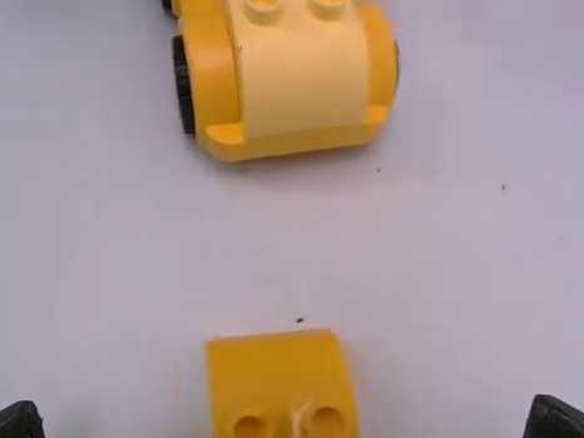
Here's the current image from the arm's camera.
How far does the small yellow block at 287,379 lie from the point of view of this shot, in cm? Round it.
10 centimetres.
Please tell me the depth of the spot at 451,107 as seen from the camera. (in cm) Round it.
17 centimetres.
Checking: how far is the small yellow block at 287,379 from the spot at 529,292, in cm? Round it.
8 centimetres.
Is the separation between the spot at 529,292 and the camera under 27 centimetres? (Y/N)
Y.
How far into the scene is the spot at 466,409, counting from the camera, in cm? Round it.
13 centimetres.
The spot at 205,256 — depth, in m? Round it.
0.14 metres.
